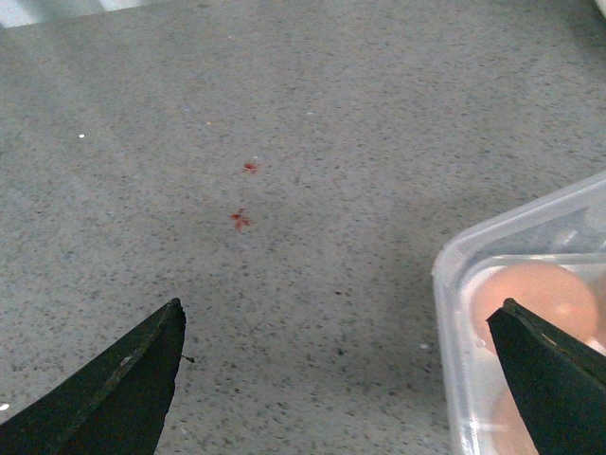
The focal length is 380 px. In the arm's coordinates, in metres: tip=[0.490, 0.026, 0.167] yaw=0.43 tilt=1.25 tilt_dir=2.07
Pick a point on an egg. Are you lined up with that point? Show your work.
Egg: at (545, 288)
Spot straight below the gripper: (363, 421)
Offset right in the image ≈ 0.075 m
Offset up in the image ≈ 0.026 m
Image right, in the arm's axes = (cos(yaw), sin(yaw)) = (cos(0.43), sin(0.43)) = (0.909, 0.417)
Image up, in the arm's axes = (-sin(yaw), cos(yaw)) = (-0.417, 0.909)
Move = offset right × image right + offset up × image up = 0.075 × (0.909, 0.417) + 0.026 × (-0.417, 0.909) = (0.057, 0.055) m
New position = tip + move = (0.490, 0.026) + (0.057, 0.055) = (0.547, 0.081) m
Length of the move = √(0.057² + 0.055²) = 0.079 m
Lined up (within 0.02 m)? 0.079 ≥ 0.02, so no
